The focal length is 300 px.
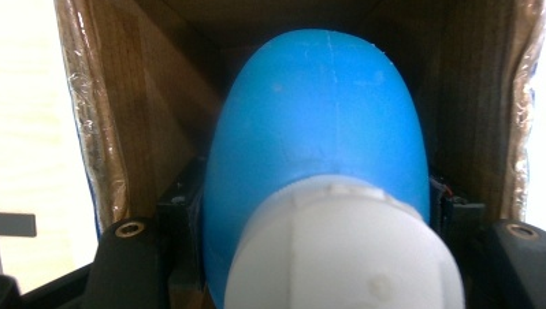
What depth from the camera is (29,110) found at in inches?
9.89

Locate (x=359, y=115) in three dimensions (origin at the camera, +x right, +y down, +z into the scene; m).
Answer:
(0.021, -0.009, 0.071)

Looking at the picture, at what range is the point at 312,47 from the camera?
0.253 ft

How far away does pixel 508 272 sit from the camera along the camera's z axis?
5.7 cm

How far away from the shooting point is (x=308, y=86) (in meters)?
0.07

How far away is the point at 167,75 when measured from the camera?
0.09 meters

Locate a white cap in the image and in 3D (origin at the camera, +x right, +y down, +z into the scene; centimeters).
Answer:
[340,254], at (1.2, 1.7, 5.1)

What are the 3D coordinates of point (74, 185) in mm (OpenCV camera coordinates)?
(-172, 27, 257)

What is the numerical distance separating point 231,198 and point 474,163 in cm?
5.9

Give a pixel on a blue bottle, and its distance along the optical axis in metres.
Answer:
(319, 131), 0.068 metres

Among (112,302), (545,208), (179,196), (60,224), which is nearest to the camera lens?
(112,302)

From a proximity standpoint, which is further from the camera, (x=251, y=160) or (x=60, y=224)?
(x=60, y=224)

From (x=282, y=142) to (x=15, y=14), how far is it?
0.962 feet

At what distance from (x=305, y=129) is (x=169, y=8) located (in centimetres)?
6.7

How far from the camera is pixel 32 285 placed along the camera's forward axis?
0.911ft

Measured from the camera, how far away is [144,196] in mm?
75

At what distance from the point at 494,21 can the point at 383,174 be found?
0.04 meters

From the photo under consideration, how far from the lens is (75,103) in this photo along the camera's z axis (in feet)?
0.22

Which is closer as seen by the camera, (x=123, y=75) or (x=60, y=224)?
(x=123, y=75)
